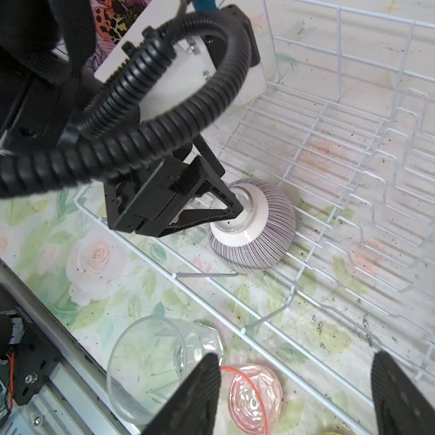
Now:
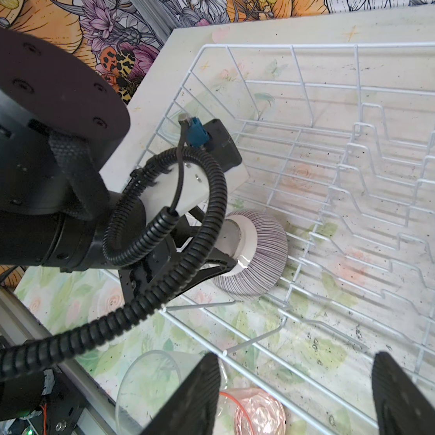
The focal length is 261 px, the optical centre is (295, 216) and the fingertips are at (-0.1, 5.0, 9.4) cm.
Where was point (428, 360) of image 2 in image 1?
[433, 356]
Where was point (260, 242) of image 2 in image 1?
[270, 216]
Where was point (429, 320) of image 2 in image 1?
out of view
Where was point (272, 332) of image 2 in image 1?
[276, 311]
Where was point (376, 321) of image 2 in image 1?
[386, 313]
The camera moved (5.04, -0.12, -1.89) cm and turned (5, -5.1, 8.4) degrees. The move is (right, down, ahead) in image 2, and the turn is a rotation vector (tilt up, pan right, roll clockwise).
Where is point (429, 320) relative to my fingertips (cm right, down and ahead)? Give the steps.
Match in image 1: out of view, so can't triangulate
Depth by eye ≈ 25.2 cm
Right of the camera ≈ 12.9 cm
Down from the camera ≈ 9.3 cm
From the fingertips = (right, down, depth) − fingertips = (12.9, 9.3, 25.2) − (-0.1, 5.0, 9.4) = (13.0, 4.3, 15.8) cm
Would closing now pinch that exact spot? no
